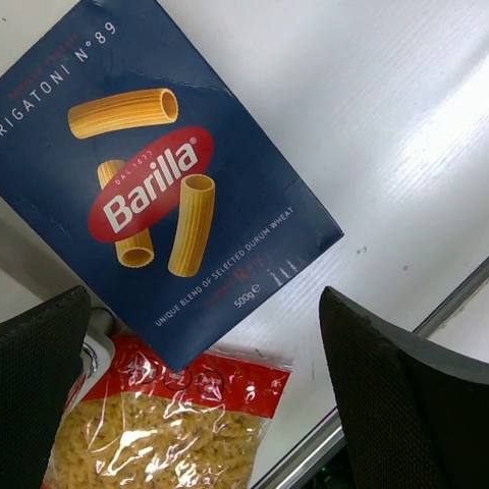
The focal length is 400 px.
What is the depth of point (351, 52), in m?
0.289
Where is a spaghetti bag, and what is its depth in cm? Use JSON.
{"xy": [153, 427], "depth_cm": 30.4}
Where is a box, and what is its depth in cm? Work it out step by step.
Pixel: (112, 138)
Edges: (30, 50), (267, 298)
Span in the image = sqrt((267 - 30)^2 + (298 - 50)^2) = 343 px
Physical span: about 19.2 cm
Distance from the camera = focal length * physical span / span in the image = 400 * 19.2 / 343 = 22.4 cm
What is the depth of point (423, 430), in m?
0.072
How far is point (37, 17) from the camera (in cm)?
27.7
